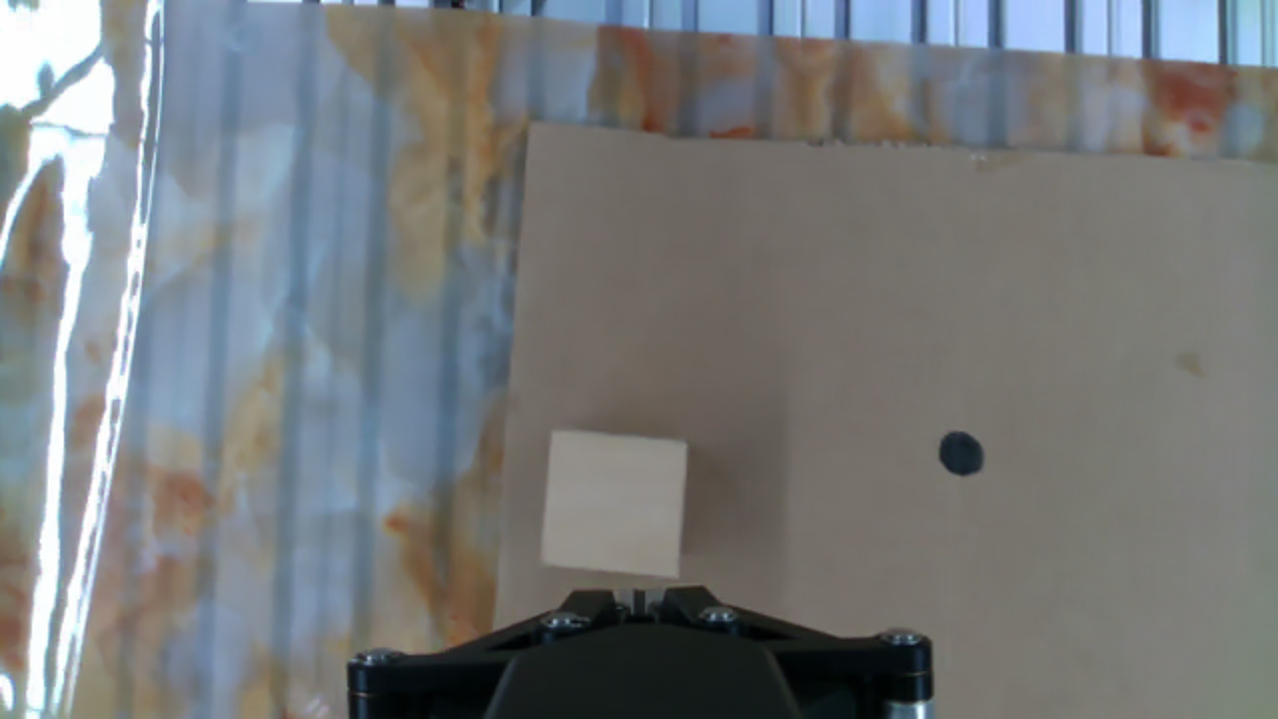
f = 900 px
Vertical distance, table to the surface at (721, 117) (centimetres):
0.0
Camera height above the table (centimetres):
46.6
